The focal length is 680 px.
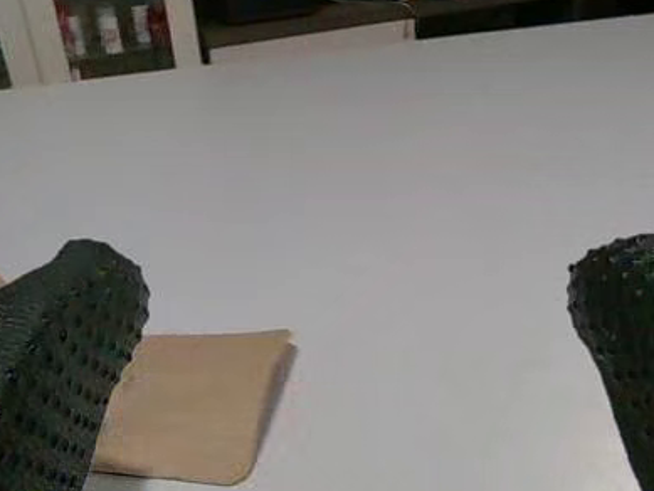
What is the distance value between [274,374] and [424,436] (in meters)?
0.055

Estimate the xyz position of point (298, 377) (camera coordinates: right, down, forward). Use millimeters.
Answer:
(-10, 44, 233)

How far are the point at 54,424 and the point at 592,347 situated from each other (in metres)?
0.078

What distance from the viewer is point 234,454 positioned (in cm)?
20.4

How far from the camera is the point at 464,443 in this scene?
7.99 inches

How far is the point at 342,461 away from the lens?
0.658ft

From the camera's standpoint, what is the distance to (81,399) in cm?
8.3

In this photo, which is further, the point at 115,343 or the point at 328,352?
the point at 328,352

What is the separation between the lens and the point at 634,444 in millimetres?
94

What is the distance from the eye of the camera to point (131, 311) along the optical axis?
0.102 meters

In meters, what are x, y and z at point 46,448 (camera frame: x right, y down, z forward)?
(-0.030, 0.022, 0.073)

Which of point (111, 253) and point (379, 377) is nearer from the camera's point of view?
point (111, 253)

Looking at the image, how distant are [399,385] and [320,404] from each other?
2.7 centimetres

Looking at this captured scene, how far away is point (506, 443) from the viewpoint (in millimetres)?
201

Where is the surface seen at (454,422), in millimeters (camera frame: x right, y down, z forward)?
(38, 54, 210)

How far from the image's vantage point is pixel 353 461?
200mm

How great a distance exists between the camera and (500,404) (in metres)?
0.215

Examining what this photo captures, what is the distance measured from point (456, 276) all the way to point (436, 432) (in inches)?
3.52

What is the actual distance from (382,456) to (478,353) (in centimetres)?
5.6
